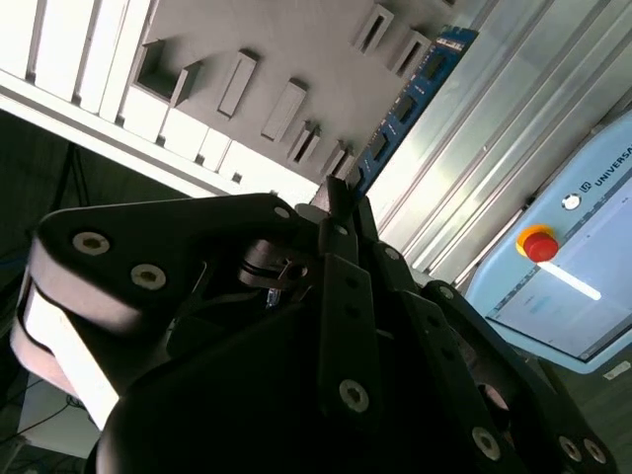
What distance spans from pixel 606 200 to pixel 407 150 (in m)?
0.20

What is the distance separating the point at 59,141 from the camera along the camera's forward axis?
1.16 metres

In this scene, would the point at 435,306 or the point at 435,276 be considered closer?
the point at 435,306

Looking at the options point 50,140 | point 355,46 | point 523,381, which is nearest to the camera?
point 523,381

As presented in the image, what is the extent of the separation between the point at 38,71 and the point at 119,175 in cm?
94.8

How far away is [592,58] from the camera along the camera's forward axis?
33.2 centimetres

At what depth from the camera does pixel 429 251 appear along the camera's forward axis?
0.43 m

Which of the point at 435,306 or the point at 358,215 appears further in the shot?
the point at 358,215

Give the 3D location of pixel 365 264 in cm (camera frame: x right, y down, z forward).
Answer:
(1.7, 1.0, 12.9)

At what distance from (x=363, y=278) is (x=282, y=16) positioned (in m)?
0.28

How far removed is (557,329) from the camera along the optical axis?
1.483 feet

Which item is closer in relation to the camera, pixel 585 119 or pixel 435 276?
pixel 585 119

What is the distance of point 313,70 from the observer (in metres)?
0.33

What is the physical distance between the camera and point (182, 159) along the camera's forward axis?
380mm

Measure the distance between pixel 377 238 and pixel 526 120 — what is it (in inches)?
11.74

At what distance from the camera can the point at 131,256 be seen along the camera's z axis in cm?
7.6

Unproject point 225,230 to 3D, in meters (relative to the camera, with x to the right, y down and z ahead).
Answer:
(-0.022, -0.001, 0.097)

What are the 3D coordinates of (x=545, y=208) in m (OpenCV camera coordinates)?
(0.220, -0.024, 0.370)

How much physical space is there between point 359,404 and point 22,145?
1.45 m

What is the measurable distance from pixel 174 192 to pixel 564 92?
1.12m

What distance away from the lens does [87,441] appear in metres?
1.76

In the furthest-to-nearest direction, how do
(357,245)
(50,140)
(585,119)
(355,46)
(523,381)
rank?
(50,140) > (585,119) > (355,46) > (357,245) > (523,381)

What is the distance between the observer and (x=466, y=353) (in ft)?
0.37
